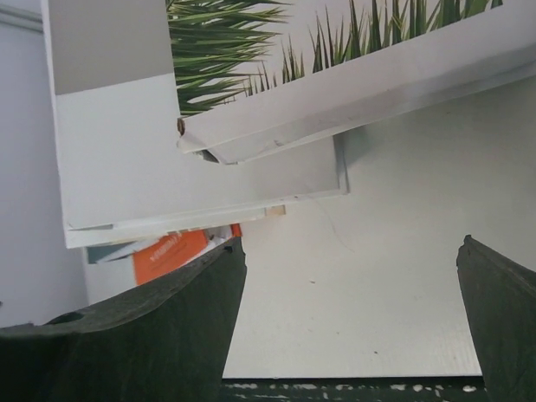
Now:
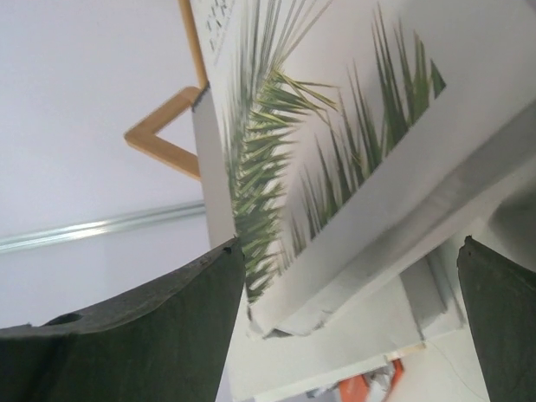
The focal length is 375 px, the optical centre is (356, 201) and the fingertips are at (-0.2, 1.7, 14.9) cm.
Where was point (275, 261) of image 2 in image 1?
[245, 81]
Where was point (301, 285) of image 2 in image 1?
[276, 110]
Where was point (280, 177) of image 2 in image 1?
[280, 4]
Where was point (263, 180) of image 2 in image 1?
out of view
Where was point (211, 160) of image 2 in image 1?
out of view
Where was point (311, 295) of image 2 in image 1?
[279, 121]
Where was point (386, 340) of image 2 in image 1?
[302, 184]
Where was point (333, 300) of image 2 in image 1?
[295, 132]
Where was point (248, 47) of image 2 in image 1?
out of view
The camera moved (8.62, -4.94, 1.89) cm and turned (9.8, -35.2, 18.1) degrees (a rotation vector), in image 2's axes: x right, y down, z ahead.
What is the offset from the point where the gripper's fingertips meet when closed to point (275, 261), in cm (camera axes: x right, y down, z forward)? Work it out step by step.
Same point in image 1: (245, 81)
Lens distortion: small
Without the rotation = (245, 81) rotated by (-9.8, 35.2, -18.1) degrees = (458, 152)
Parallax in x = 458 - 275 = 183 px
Pixels from centre = 458 - 356 = 102 px
Depth = (focal length × move right - pixels from centre × move ahead) / parallax = (375 × 8.62 - 102 × 1.89) / 183 = (3232.5 - 192.78) / 183 = 3039.72 / 183 = 16.6 cm
Right of the camera = (x - centre x) × depth / focal length = (275 - 356) × 16.6 / 375 = -3.6 cm
Down from the camera = (y - centre y) × depth / focal length = (261 - 201) × 16.6 / 375 = 2.7 cm
From the fingertips = (right, down, depth) - fingertips = (-3.6, 2.7, 16.6) - (-0.2, 1.7, 14.9) = (-3.4, 1.0, 1.7) cm
Between the fingers? no
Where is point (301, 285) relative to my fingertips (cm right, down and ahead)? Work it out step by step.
Same point in image 1: (276, 110)
Lens distortion: small
Without the rotation = (276, 110) rotated by (-9.8, 35.2, -18.1) degrees = (496, 166)
Parallax in x = 496 - 301 = 195 px
Pixels from centre = 496 - 356 = 140 px
Depth = (focal length × move right - pixels from centre × move ahead) / parallax = (375 × 8.62 - 140 × 1.89) / 195 = (3232.5 - 264.6) / 195 = 2967.9 / 195 = 15.2 cm
Right of the camera = (x - centre x) × depth / focal length = (301 - 356) × 15.2 / 375 = -2.2 cm
Down from the camera = (y - centre y) × depth / focal length = (285 - 201) × 15.2 / 375 = 3.4 cm
From the fingertips = (right, down, depth) - fingertips = (-2.2, 3.4, 15.2) - (-0.2, 1.7, 14.9) = (-2.0, 1.7, 0.3) cm
Between the fingers? maybe
